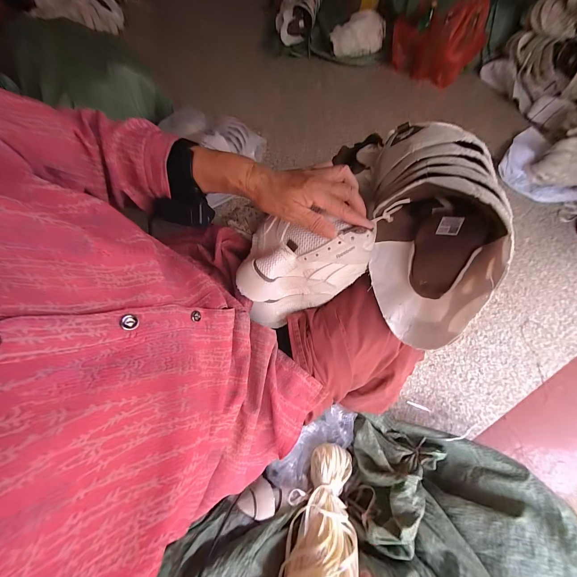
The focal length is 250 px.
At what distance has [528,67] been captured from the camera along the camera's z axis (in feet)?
3.965

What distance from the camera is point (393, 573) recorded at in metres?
0.448

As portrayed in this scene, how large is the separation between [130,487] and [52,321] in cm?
11.7

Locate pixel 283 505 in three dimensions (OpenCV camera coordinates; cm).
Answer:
(-1.0, 43.3, 50.0)

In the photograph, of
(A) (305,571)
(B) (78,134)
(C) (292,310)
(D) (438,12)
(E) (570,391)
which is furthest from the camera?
(D) (438,12)

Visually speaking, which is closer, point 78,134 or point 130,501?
point 130,501

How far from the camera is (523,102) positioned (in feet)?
3.907

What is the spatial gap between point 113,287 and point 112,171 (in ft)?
0.534

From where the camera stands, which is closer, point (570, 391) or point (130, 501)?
point (130, 501)

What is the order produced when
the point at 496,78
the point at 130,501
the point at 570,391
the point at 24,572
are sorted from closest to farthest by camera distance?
1. the point at 24,572
2. the point at 130,501
3. the point at 570,391
4. the point at 496,78

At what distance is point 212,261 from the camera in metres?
0.361

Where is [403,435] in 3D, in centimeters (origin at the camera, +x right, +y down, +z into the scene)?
(28.2, 36.2, 61.5)

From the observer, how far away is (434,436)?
59.6 cm

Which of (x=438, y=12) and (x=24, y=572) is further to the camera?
(x=438, y=12)

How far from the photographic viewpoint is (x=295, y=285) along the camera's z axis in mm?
348

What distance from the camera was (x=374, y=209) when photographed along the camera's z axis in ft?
1.120

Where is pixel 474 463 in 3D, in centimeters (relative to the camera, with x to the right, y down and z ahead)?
(41.5, 39.1, 55.8)

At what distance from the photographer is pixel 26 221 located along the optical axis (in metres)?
0.167

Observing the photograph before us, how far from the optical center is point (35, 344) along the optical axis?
143 millimetres

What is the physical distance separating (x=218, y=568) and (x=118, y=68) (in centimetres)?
143.3

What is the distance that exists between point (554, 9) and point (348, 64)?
93.2cm

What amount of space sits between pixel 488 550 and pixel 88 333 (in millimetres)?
727

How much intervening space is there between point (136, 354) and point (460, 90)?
1.729 metres
